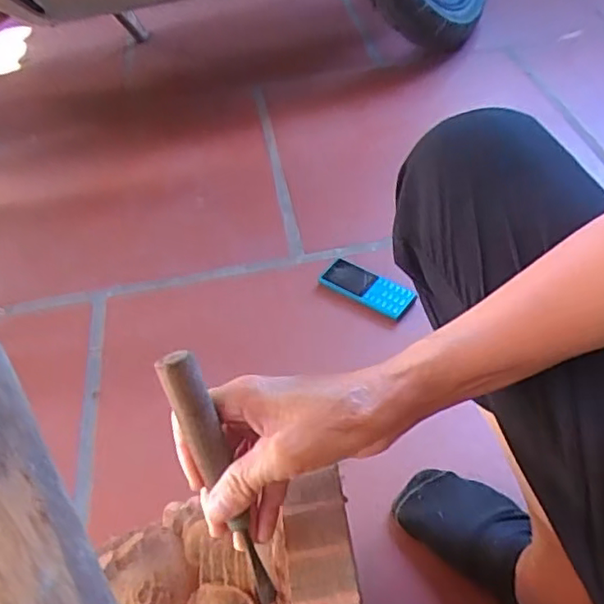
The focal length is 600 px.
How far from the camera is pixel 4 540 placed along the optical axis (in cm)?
20.2

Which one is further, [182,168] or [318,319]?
[182,168]

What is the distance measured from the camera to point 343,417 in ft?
1.047

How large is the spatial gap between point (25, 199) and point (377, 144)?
600 millimetres

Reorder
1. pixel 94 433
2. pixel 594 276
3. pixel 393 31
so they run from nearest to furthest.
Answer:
pixel 594 276 → pixel 94 433 → pixel 393 31

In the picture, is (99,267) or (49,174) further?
(49,174)

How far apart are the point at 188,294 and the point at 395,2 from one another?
663mm

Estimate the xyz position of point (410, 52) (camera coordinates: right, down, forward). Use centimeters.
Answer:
(21.6, -49.5, 119.2)

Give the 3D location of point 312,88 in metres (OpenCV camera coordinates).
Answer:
(0.020, -0.418, 1.175)

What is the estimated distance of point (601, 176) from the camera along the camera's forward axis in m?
0.932

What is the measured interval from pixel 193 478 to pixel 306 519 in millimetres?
88

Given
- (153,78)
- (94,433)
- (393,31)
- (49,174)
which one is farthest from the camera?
(153,78)

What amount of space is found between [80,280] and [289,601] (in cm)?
70.9

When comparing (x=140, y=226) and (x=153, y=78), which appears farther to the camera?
(x=153, y=78)

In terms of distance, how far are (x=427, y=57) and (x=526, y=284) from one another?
3.295 feet

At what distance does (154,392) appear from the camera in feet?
2.437

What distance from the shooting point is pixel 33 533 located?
0.670ft

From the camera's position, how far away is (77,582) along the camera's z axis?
199mm

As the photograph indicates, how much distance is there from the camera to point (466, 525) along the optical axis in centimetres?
55.5

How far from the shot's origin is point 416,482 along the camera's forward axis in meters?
0.602

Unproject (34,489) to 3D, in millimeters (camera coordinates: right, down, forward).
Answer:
(-96, 67, 215)

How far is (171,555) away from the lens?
415 millimetres

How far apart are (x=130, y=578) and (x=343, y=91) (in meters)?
1.018
